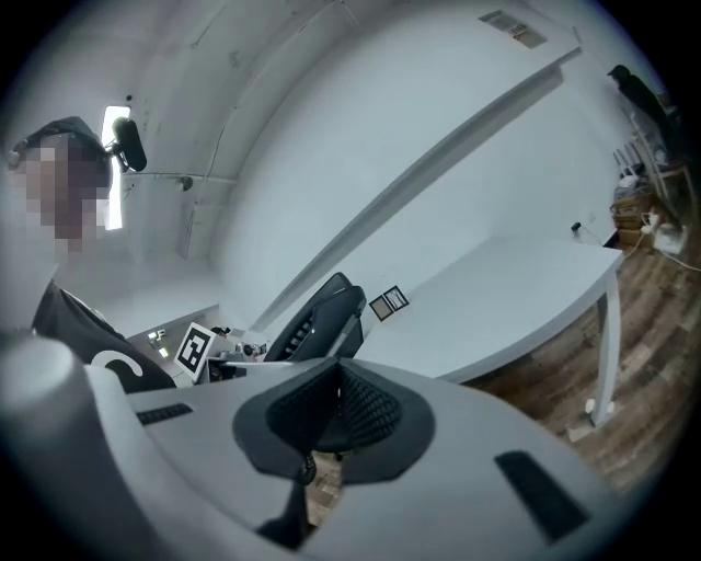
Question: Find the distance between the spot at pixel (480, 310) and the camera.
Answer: The spot at pixel (480, 310) sits about 42.9 centimeters away.

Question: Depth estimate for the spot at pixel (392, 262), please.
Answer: 125.6 centimeters or so.

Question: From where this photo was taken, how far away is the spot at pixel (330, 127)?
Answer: Roughly 104.1 centimeters.

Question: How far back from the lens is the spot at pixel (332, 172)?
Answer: It's 113.5 centimeters away.

